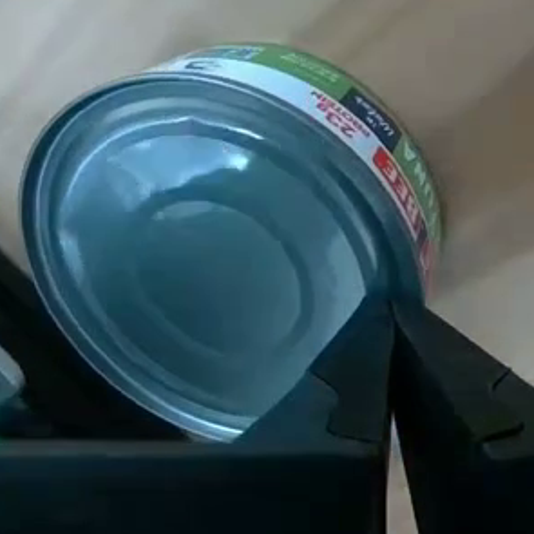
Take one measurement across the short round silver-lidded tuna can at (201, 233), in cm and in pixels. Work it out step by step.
Real size ≈ 8.6 cm
Opposite edges: (67, 334), (379, 101)
Size in pixels = √((379 − 67)² + (334 − 101)²) = 389 px
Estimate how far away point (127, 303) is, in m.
0.128
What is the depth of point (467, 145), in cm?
12.0
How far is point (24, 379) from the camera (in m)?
0.175
